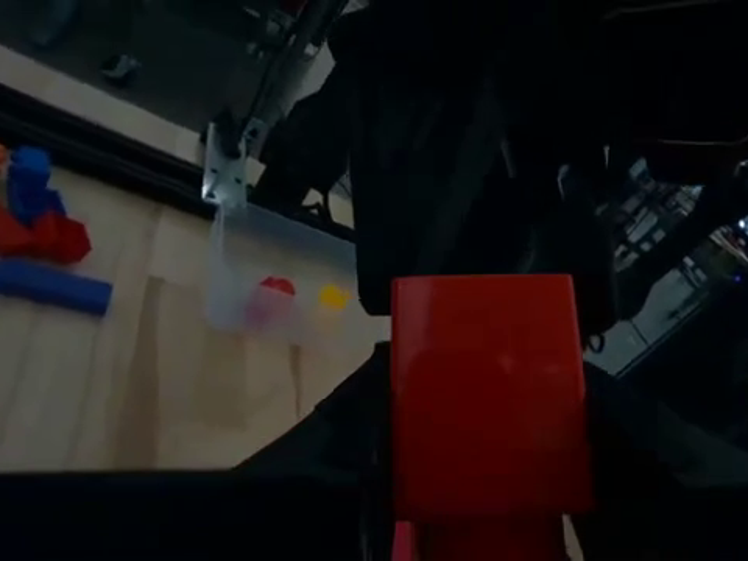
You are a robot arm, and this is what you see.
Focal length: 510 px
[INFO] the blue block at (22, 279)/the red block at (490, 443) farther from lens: the blue block
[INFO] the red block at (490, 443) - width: 3 cm
